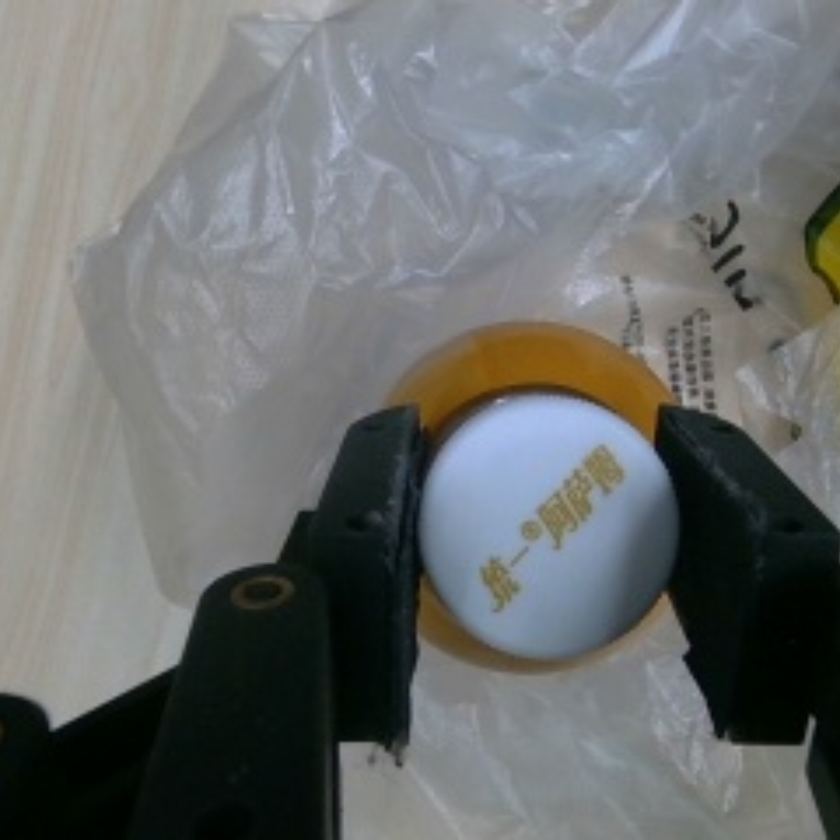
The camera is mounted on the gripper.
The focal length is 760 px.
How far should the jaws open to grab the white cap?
24 mm
